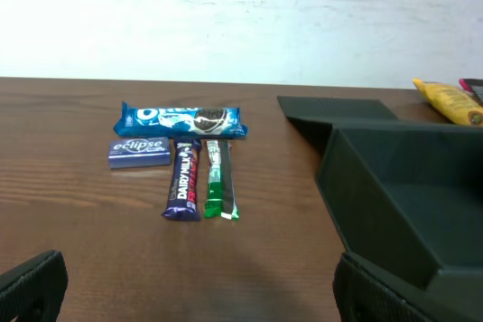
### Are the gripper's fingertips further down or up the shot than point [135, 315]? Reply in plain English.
The gripper's fingertips are further up in the shot.

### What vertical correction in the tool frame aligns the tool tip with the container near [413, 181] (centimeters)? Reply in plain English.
The gripper should go 10.6 cm down.

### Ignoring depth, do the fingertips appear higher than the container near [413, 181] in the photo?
No.

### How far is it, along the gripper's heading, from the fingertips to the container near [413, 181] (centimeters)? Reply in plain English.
24.4 cm from the fingertips.

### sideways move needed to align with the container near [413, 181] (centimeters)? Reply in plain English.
Estimate: 26.6 cm to the right.

